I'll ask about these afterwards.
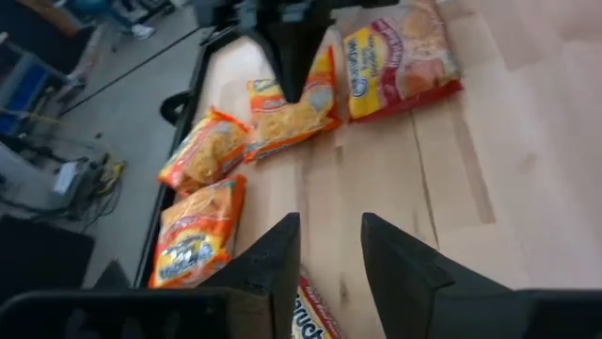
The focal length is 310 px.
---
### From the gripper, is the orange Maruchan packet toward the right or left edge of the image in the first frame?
left

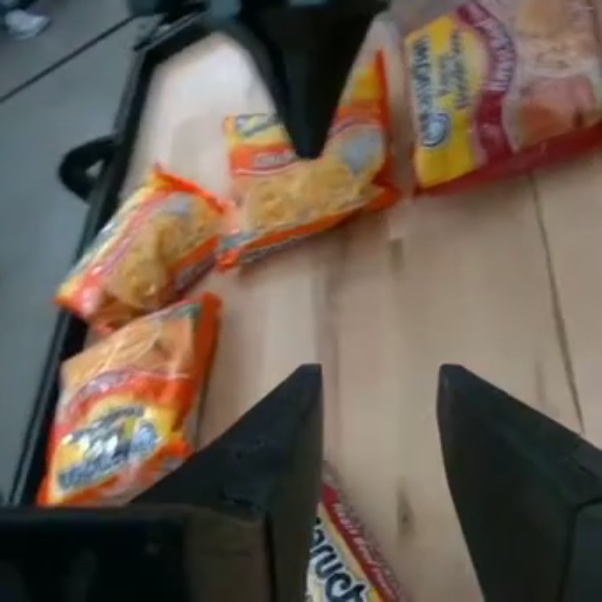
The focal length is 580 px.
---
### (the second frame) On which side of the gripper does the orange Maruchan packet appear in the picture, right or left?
left

